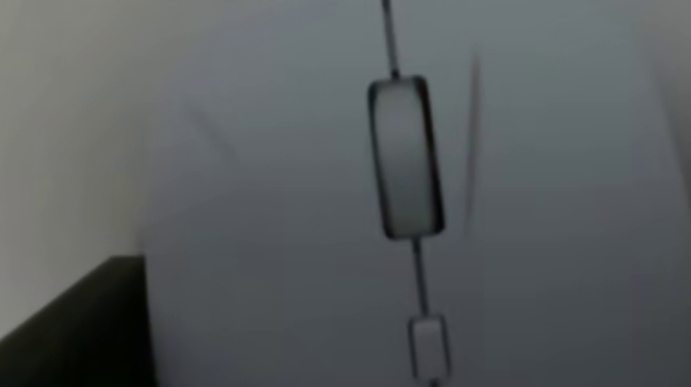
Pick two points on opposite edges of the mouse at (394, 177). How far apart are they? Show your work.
Physical size ≈ 5.6 cm
Edges: (147, 177), (682, 177)
Apparent size = 682 - 147 = 535 px
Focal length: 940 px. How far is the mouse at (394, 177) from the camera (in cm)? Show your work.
Distance = focal length × physical size / apparent size = 940 × 5.6 / 535 = 9.8 cm
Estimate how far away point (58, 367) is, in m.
0.090
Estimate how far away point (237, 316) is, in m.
0.097
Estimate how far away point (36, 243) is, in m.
0.116
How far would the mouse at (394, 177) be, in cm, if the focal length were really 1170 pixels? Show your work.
Distance = focal length × physical size / apparent size = 1170 × 5.6 / 535 = 12.2 cm
